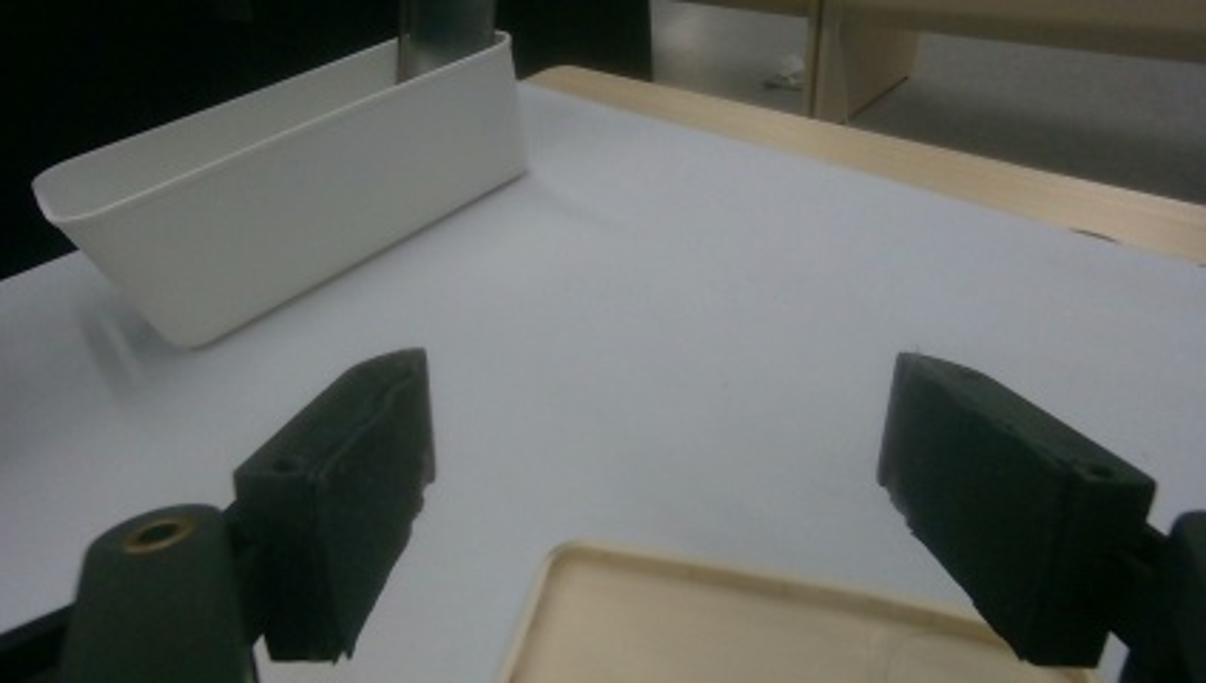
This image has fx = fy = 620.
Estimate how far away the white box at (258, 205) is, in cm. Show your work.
Actual span: about 25.9 cm
Endpoints: (98, 265), (517, 110)
Span in the image = sqrt((517 - 98)^2 + (265 - 110)^2) = 447 px
Depth = focal length * actual span / span in the image = 620 * 25.9 / 447 = 35.9 cm
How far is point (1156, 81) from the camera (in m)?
1.871
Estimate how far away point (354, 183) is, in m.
0.371
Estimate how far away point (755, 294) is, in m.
0.326
